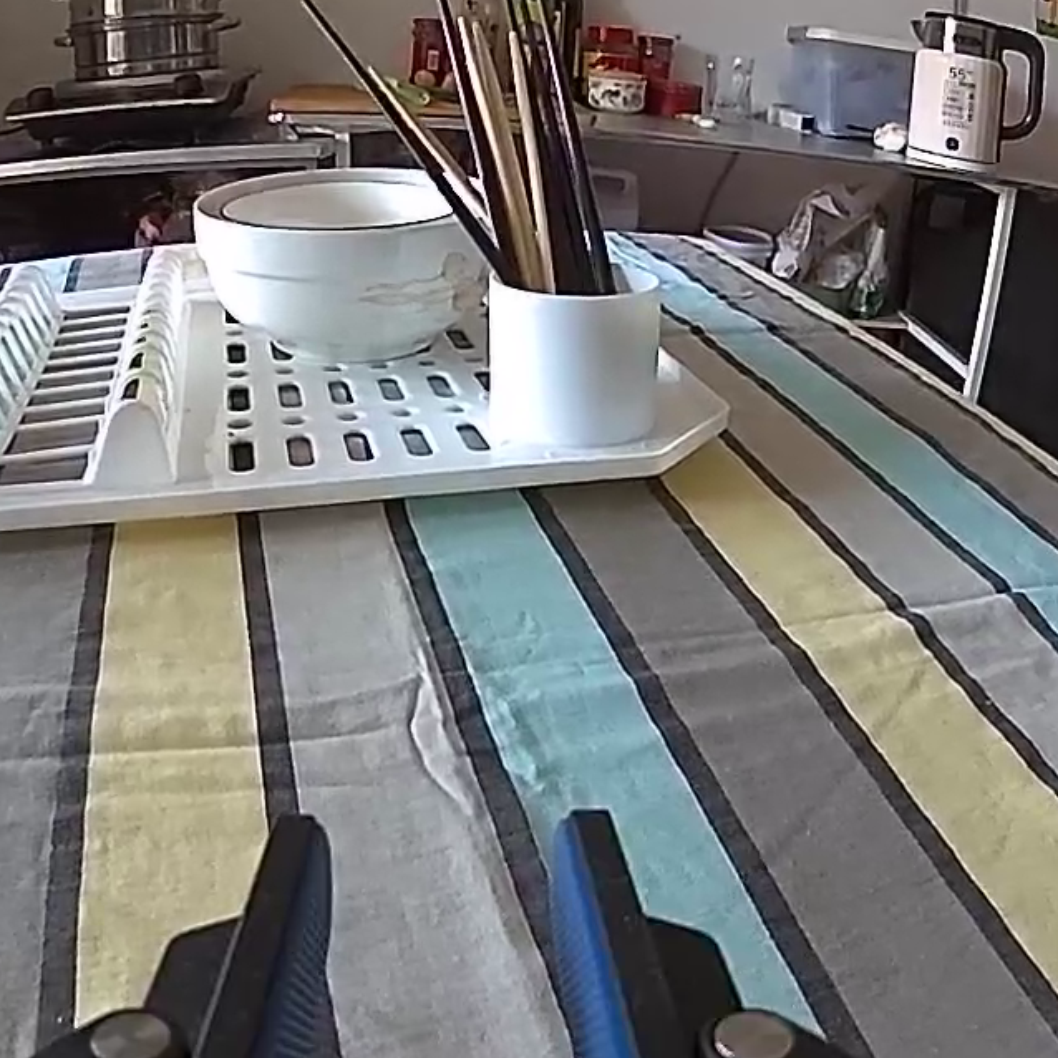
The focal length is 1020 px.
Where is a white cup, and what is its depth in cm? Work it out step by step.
Pixel: (576, 354)
Endpoints: (490, 364), (659, 364)
Size in pixels = 659 - 490 = 169 px
Real size ≈ 6.5 cm
Depth = focal length · real size / size in pixels = 1020 · 6.5 / 169 = 39.2 cm
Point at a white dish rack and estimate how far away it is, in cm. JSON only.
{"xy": [286, 453], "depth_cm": 38.7}
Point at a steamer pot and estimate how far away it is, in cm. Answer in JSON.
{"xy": [145, 22], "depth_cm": 129.3}
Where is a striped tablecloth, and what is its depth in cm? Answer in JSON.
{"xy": [286, 735], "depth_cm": 25.7}
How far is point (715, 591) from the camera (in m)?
0.32
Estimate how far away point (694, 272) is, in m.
0.67
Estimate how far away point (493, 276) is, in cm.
38.6
